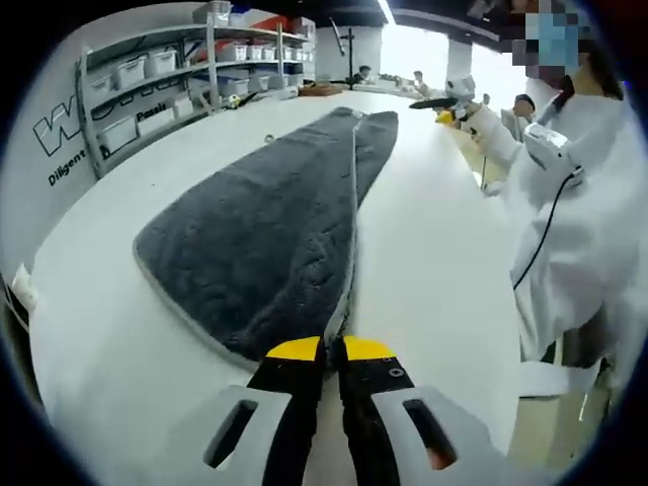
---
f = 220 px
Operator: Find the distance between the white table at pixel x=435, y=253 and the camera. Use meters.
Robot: 0.195 metres
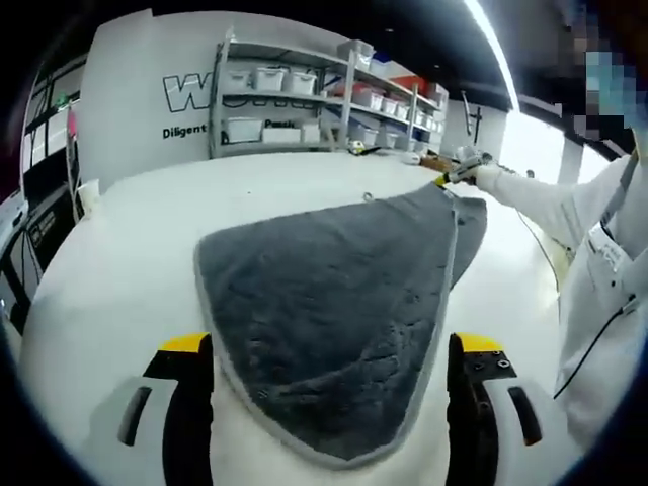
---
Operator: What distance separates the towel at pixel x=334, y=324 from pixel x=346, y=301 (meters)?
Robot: 0.030 metres
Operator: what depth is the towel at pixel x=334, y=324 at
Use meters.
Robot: 0.162 metres
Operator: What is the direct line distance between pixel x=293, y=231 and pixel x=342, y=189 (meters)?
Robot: 0.263 metres
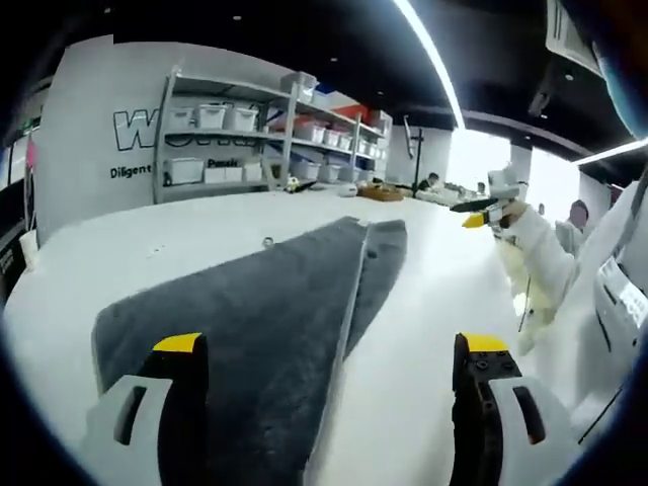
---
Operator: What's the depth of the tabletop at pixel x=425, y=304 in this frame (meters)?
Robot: 0.283 metres
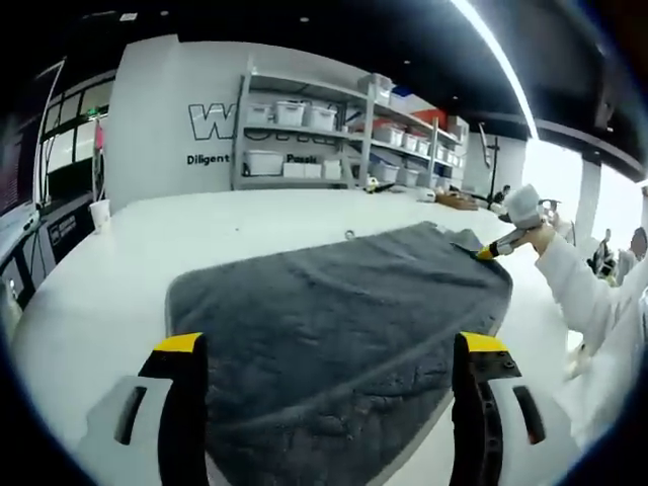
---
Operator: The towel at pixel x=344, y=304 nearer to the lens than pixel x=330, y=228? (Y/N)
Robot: Y
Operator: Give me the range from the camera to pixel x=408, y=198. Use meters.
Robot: 1.245 metres
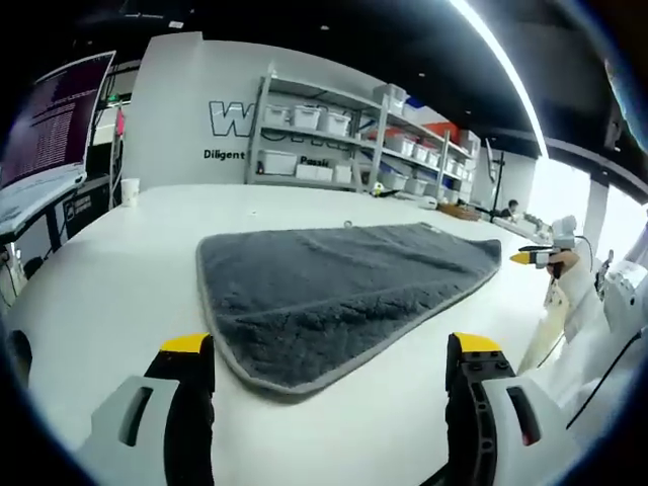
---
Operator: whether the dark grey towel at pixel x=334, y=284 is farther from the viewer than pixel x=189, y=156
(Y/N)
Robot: N
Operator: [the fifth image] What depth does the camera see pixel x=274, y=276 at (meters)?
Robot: 0.257 metres
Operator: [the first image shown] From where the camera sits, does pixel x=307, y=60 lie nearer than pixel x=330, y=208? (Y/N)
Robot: N
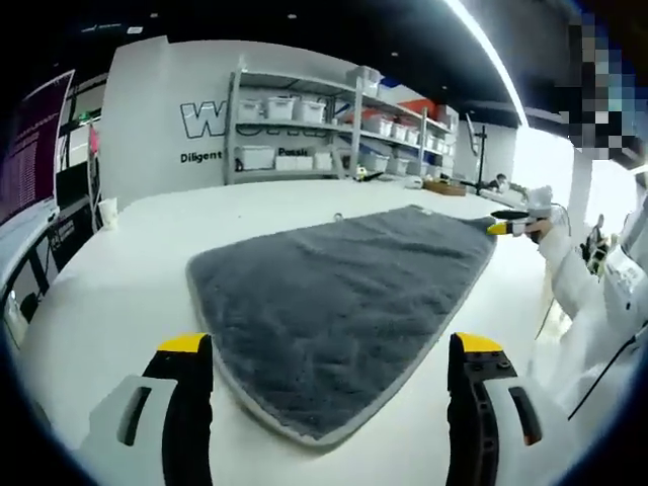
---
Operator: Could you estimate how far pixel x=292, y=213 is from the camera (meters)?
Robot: 0.556 metres
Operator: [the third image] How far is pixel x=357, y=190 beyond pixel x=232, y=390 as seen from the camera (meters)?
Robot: 1.300 metres
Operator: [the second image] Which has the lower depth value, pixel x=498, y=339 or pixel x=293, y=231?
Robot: Pixel x=498, y=339
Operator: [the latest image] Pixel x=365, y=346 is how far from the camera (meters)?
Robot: 0.170 metres
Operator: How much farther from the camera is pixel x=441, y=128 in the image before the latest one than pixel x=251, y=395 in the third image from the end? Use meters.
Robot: 3.706 metres
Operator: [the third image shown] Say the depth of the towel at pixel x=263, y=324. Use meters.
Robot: 0.208 metres
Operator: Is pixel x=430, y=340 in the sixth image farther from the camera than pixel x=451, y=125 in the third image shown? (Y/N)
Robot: N
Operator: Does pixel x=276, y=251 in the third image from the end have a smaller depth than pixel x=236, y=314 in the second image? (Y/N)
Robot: N
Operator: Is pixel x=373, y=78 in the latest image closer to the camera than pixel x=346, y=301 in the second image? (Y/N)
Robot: N
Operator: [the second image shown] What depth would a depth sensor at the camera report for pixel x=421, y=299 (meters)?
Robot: 0.194 metres
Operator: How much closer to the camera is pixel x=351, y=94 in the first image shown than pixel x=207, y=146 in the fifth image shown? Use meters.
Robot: 0.816 metres
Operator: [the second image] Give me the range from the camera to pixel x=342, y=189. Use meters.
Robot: 0.511 metres
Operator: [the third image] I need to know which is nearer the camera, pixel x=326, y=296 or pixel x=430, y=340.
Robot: Pixel x=430, y=340
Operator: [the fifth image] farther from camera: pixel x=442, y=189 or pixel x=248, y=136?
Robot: Pixel x=442, y=189
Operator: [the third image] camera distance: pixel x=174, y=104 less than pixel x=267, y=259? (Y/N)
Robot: N
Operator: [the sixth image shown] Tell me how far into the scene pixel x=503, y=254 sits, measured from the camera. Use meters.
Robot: 0.393 metres
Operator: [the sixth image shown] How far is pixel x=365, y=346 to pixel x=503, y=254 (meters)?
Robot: 0.459 metres
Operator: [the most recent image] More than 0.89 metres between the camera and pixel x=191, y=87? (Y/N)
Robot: Y
